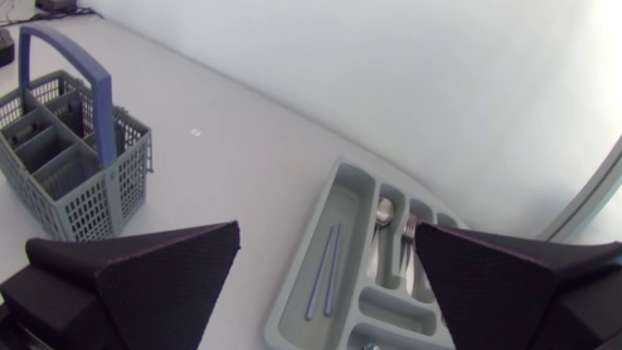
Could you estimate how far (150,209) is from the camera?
1.125 feet

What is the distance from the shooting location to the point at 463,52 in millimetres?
541

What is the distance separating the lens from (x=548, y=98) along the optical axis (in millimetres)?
521

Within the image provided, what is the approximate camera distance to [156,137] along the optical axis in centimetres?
44.3

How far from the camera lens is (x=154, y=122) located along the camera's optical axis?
46.8 cm

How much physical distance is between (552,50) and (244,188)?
0.754 m

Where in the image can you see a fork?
[408, 239]

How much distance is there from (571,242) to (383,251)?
1.441 feet

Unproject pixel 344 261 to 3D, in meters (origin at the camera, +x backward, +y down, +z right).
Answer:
(-0.413, 0.129, 0.048)

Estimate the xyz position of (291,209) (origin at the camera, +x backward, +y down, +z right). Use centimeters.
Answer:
(-45.6, 5.5, -3.1)

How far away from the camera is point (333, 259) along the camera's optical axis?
40.9 centimetres

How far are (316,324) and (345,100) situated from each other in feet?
1.708

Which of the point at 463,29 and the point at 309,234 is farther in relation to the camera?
the point at 463,29

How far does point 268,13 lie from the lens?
61.2cm

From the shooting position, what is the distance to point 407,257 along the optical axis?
0.455 m

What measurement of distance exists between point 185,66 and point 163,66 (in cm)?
6.6

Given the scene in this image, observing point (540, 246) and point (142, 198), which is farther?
point (142, 198)
